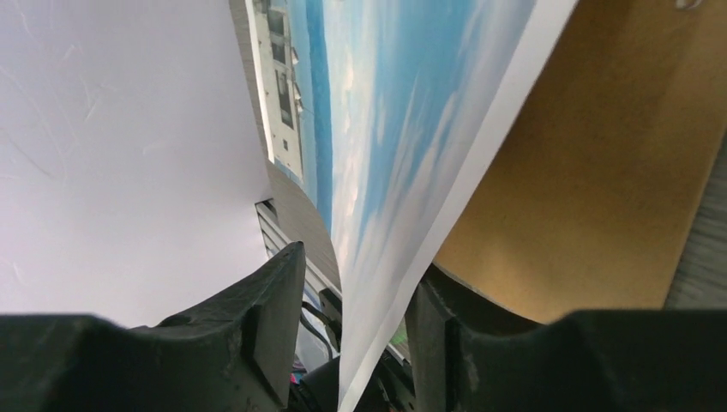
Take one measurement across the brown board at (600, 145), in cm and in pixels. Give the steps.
Real span: about 5.6 cm
Edge pixels: (525, 103), (699, 201)
Span in the image = sqrt((699 - 525)^2 + (201 - 103)^2) = 200 px
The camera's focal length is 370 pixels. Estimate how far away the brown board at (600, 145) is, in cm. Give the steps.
Distance from the camera = focal length * real span / span in the image = 370 * 5.6 / 200 = 10.4 cm
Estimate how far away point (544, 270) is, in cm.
14.3
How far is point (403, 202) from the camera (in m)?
0.180
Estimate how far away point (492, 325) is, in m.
0.071
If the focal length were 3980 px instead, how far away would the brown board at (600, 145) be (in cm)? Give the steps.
Distance from the camera = focal length * real span / span in the image = 3980 * 5.6 / 200 = 111.4 cm
